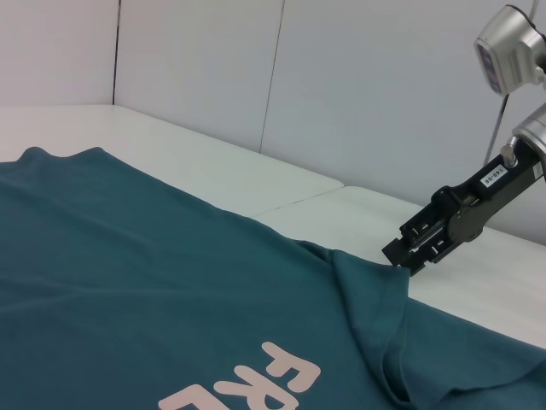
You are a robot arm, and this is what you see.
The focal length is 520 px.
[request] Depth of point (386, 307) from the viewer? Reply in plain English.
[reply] Approximately 43.6 cm.
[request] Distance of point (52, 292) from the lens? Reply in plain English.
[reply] Its depth is about 38.8 cm.
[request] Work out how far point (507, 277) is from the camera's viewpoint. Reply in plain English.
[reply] Somewhere near 58.6 cm.
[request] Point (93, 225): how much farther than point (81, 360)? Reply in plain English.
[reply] Around 18.9 cm deeper.
